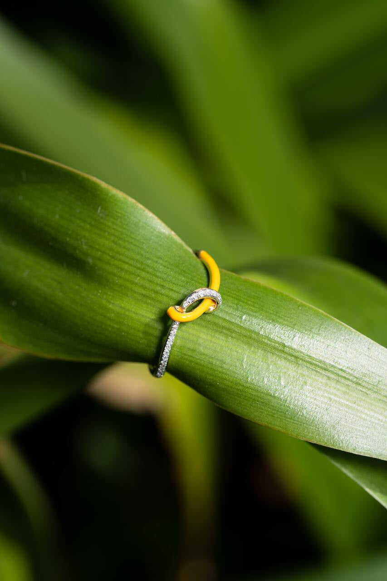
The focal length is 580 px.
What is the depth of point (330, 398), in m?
0.09
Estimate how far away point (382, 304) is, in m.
0.10
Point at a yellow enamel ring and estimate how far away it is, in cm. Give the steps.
Pixel: (193, 314)
Opposite edges: (153, 375), (217, 265)
Apparent size = sqrt((217 - 153)^2 + (375 - 265)^2) = 127 px
Physical size ≈ 1.9 cm
Depth = focal length * physical size / apparent size = 580 * 1.9 / 127 = 8.7 cm
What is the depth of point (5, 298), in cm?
9.6
